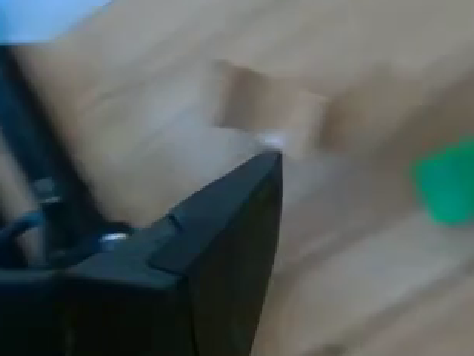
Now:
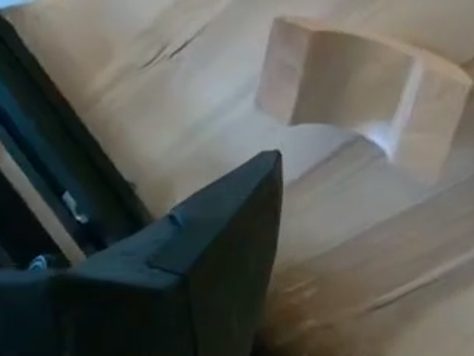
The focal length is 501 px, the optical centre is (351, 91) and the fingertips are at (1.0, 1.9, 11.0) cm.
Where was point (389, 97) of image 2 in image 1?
[283, 115]
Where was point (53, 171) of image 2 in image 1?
[37, 164]
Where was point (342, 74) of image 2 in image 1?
[250, 95]
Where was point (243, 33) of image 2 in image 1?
[187, 74]
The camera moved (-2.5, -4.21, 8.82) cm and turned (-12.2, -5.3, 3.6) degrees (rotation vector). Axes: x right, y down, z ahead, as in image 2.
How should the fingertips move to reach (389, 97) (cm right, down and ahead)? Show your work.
Match in image 1: (283, 115)
Lens distortion: small
With the camera's turn undone = (283, 115) rotated by (12.2, 5.3, -3.6) degrees = (328, 11)
Disparity in y = 11 - 97 = -86 px
Pixels from centre = 11 - 91 = -80 px
Depth = (focal length * move down - pixels from centre * move ahead) / disparity = (501 * (-4.21) - (-80) * 8.82) / (-86) = (-2109.21 - (-705.6)) / (-86) = -1403.61 / (-86) = 16.3 cm
Right of the camera = (x - centre x) * depth / focal length = (389 - 351) * 16.3 / 501 = 1.2 cm
Down from the camera = (y - centre y) * depth / focal length = (97 - 91) * 16.3 / 501 = 0.2 cm
Offset = (right, down, depth) - fingertips = (1.2, 0.2, 16.3) - (1.0, 1.9, 11.0) = (0.2, -1.7, 5.3) cm
Would closing now pinch that exact spot? no
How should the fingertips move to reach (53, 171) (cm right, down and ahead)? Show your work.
Match in image 1: (37, 164)
Lens distortion: small
With the camera's turn undone = (37, 164) rotated by (12.2, 5.3, -3.6) degrees = (103, 73)
Disparity in y = 73 - 171 = -98 px
Pixels from centre = 73 - 91 = -18 px
Depth = (focal length * move down - pixels from centre * move ahead) / disparity = (501 * (-4.21) - (-18) * 8.82) / (-98) = (-2109.21 - (-158.76)) / (-98) = -1950.45 / (-98) = 19.9 cm
Right of the camera: about -12.0 cm
Down from the camera: about 3.2 cm
Offset = (right, down, depth) - fingertips = (-12.0, 3.2, 19.9) - (1.0, 1.9, 11.0) = (-13.0, 1.3, 8.9) cm
Would closing now pinch that exact spot? no
